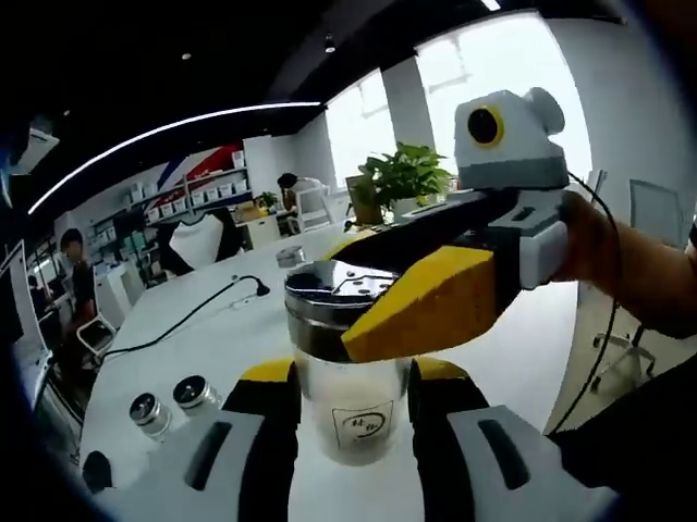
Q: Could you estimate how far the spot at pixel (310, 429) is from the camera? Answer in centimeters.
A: 19.6
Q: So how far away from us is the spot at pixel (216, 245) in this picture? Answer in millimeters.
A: 1045
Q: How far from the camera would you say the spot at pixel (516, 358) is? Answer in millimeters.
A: 223
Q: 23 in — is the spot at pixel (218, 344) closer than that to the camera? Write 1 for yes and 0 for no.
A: 1
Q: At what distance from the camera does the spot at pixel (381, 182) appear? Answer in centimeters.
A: 92.3
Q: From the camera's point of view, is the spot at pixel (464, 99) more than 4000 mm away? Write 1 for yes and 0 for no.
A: 0
